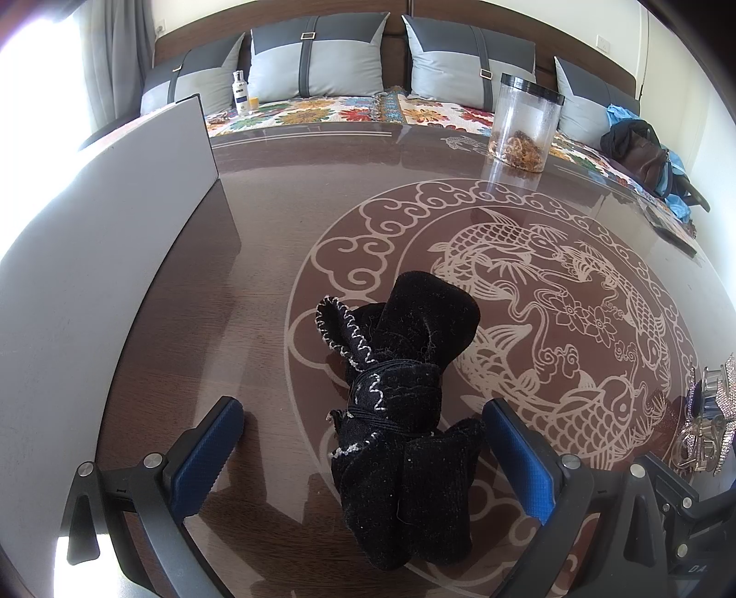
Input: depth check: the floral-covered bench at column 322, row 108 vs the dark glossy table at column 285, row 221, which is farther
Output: floral-covered bench
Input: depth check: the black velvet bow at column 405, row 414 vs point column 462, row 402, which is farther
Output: point column 462, row 402
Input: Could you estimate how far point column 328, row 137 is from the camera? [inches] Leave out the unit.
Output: 12.2
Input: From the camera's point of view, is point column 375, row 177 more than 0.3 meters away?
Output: No
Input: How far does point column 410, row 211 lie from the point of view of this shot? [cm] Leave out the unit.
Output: 20.0
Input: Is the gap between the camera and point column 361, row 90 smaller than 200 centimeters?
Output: Yes
